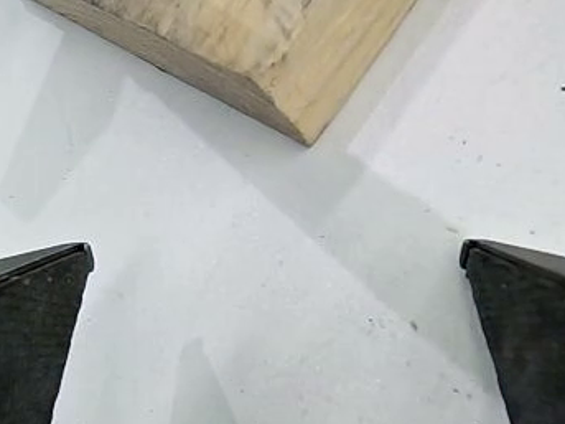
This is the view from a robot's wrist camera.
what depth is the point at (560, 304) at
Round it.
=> 7 centimeters
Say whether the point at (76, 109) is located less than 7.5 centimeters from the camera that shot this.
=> no
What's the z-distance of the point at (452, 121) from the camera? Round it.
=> 11 centimeters
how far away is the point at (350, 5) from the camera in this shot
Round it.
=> 11 centimeters
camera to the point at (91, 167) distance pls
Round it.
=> 15 centimeters
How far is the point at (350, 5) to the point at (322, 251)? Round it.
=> 5 centimeters
